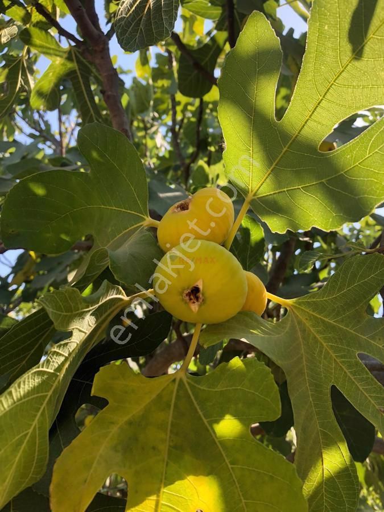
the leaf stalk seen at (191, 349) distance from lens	37.3 cm
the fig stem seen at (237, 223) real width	0.3 cm
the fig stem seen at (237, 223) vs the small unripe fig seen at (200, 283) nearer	The small unripe fig
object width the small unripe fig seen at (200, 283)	4.6 cm
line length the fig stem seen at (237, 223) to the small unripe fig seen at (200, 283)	6.4 cm
